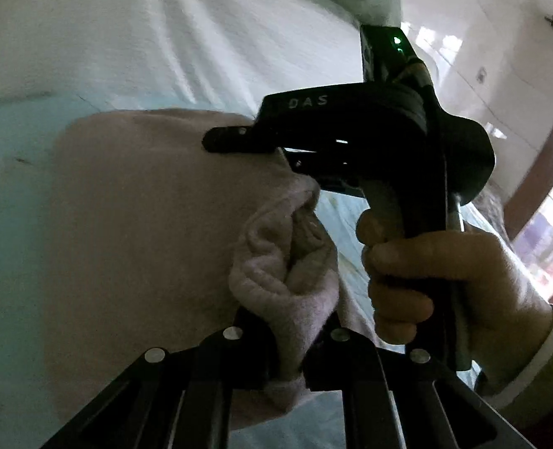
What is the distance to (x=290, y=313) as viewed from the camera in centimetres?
8.3

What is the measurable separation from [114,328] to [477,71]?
160.8 centimetres

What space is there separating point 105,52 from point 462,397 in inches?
18.77

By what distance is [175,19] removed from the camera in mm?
275

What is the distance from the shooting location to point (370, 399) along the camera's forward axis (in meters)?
0.050

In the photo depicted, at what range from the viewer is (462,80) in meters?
0.875

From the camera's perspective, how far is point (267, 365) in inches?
3.01

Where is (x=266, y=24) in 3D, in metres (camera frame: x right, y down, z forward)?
(-0.021, -0.336, 0.343)

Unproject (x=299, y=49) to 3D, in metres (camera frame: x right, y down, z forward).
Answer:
(0.039, -0.321, 0.398)

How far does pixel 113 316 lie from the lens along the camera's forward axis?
0.114 m

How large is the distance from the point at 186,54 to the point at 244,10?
4.72 inches

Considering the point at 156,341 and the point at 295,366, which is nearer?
the point at 295,366

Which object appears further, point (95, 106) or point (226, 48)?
point (226, 48)

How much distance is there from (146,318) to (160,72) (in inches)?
14.50

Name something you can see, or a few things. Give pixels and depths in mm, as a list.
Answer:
- striped white quilt (125,21): 238 mm

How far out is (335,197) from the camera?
1.145 feet

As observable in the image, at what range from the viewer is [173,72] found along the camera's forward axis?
333 mm
